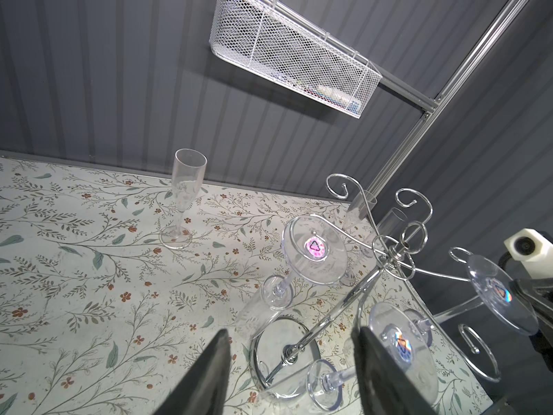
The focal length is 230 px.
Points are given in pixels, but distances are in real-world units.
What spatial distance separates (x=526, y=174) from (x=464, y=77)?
1.173ft

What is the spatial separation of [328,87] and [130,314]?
0.587 meters

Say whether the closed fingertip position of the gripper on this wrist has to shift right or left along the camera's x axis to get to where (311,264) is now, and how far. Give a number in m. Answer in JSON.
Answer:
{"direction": "right", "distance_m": 0.028}

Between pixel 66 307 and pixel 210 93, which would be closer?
pixel 66 307

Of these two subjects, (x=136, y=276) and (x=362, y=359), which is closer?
(x=362, y=359)

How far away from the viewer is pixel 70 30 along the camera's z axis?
1.540ft

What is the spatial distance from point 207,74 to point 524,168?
0.870 metres

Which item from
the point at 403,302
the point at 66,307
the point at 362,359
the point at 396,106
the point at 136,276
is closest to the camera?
the point at 362,359

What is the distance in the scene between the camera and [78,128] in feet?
1.923

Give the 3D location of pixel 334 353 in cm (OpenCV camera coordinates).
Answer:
(12.8, 30.0, 50.3)

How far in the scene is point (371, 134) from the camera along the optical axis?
83.4 centimetres

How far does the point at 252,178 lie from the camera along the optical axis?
824 mm

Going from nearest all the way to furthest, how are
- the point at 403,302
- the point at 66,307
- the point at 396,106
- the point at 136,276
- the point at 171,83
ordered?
1. the point at 66,307
2. the point at 136,276
3. the point at 171,83
4. the point at 403,302
5. the point at 396,106

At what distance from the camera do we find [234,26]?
0.423 m

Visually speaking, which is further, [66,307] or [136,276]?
[136,276]

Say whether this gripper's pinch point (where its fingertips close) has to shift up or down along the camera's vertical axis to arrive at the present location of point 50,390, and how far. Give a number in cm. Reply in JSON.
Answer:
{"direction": "down", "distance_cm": 17.4}

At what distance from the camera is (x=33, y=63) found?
0.490 m

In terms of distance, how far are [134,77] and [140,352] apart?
1.715 ft

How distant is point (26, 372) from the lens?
0.332 meters

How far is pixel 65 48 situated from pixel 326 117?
62.7 cm

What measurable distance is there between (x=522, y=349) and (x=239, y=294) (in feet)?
2.470

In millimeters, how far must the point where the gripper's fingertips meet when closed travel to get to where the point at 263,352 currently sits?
401

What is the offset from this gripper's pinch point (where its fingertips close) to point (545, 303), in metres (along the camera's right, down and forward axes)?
(0.244, 0.032, 0.104)

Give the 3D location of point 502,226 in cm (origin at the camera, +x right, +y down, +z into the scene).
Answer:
(65.3, 5.0, 62.2)

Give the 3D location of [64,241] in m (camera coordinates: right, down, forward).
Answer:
(-0.395, 0.060, 0.466)

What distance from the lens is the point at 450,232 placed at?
2.435 feet

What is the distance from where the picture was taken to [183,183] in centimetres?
44.5
